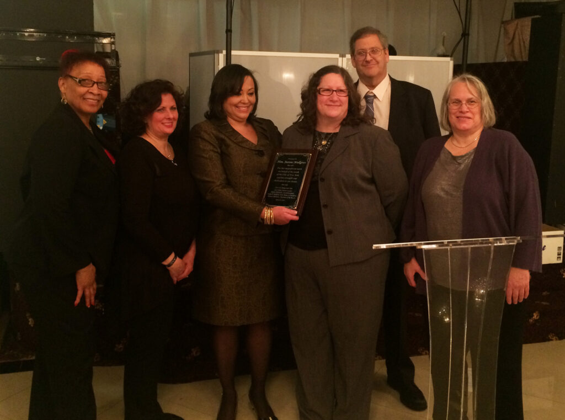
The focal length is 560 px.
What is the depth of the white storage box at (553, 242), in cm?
331.6
